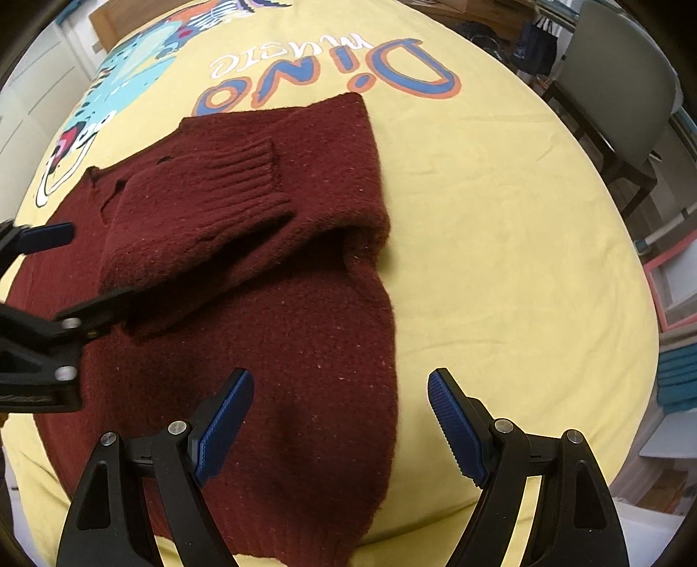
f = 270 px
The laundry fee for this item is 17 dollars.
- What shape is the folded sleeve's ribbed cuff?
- Roughly rectangular
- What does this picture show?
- A dark red knitted sweater lies partly folded on a yellow printed cloth, with black and blue gripper jaws reaching in from the edges.
- In this picture, how far from the camera is the yellow printed cloth at pixel [501, 196]?
- 0.193 meters
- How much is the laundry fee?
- The laundry fee is 17 dollars.
- What depth would a depth sensor at the camera report for the pale yellow cloth at pixel [479, 175]?
- 0.199 meters
